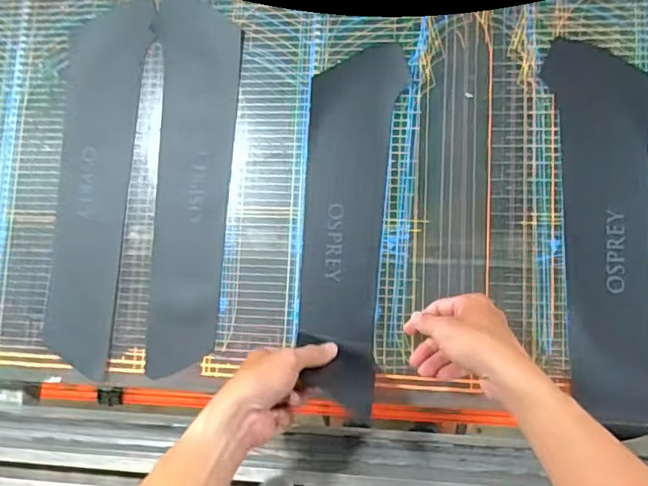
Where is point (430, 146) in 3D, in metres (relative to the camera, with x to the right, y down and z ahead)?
(0.128, -0.115, 0.636)

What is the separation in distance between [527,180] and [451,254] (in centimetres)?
12.3

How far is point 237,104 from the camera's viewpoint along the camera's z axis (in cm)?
67.1

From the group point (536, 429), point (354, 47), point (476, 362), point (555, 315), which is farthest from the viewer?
point (354, 47)

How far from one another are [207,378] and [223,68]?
0.382 meters

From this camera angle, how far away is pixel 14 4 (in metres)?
0.742

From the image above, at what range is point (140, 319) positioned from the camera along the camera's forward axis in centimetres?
67.8

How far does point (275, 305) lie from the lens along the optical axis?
64.6 centimetres

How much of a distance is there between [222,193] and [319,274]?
6.14 inches

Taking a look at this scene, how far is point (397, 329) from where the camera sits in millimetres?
617

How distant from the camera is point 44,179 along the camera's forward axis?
71.2 centimetres

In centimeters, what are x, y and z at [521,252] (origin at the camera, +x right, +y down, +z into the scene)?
(22.6, 1.1, 60.4)

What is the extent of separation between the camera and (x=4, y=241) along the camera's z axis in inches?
28.12

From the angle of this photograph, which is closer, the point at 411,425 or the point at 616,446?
the point at 616,446

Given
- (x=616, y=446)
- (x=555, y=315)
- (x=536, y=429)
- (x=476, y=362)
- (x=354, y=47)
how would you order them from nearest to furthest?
(x=616, y=446)
(x=536, y=429)
(x=476, y=362)
(x=555, y=315)
(x=354, y=47)

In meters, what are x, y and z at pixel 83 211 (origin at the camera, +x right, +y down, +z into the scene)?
(-0.304, -0.040, 0.697)

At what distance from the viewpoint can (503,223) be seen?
609 mm

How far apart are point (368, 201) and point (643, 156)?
31.1 cm

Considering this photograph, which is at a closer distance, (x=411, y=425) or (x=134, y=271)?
(x=411, y=425)

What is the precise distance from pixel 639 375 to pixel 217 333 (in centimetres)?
47.5

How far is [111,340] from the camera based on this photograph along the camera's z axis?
0.674 m

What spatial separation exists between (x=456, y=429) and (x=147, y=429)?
1.235 feet

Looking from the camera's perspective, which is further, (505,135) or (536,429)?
(505,135)
